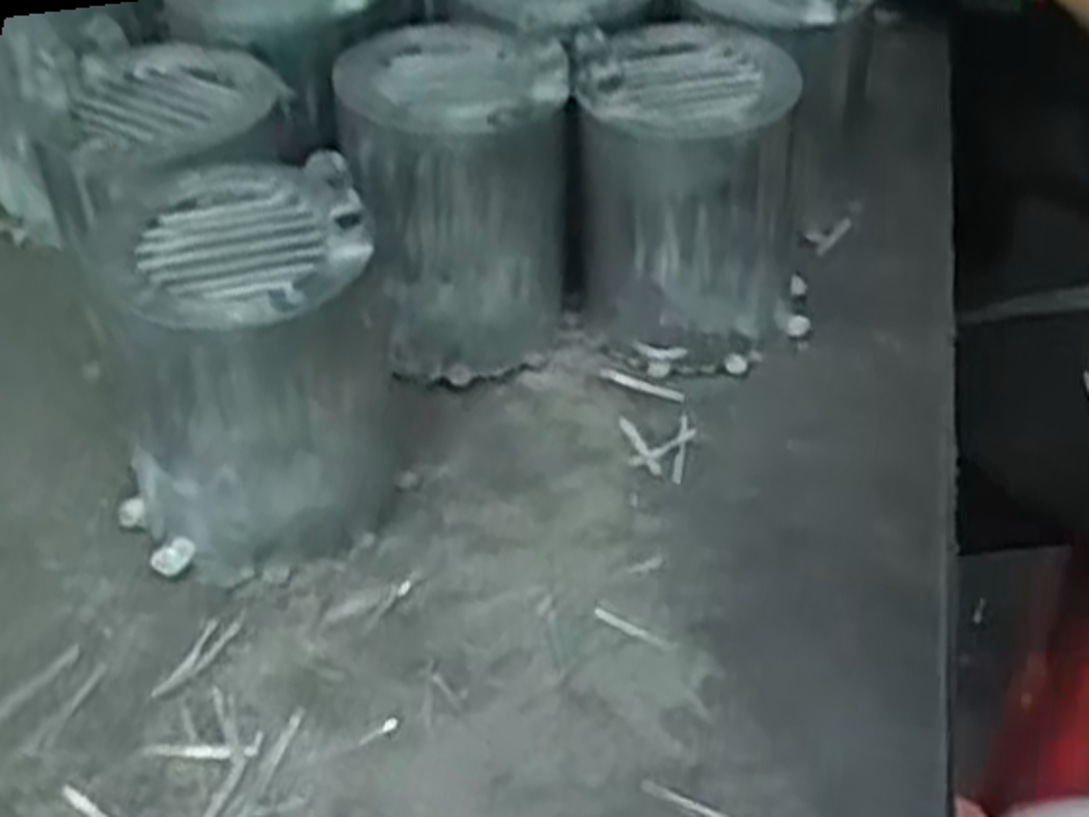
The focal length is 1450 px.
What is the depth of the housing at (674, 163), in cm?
58.5
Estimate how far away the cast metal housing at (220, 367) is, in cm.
49.9
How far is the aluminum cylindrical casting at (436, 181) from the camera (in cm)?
57.4
